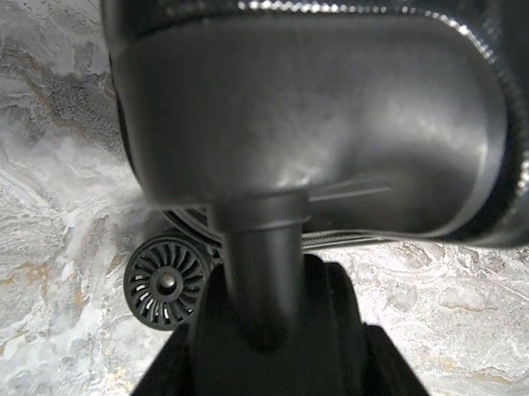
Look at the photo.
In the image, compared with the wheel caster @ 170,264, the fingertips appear lower.
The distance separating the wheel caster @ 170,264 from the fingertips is 13.6 cm.
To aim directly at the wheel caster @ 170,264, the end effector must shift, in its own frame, down.
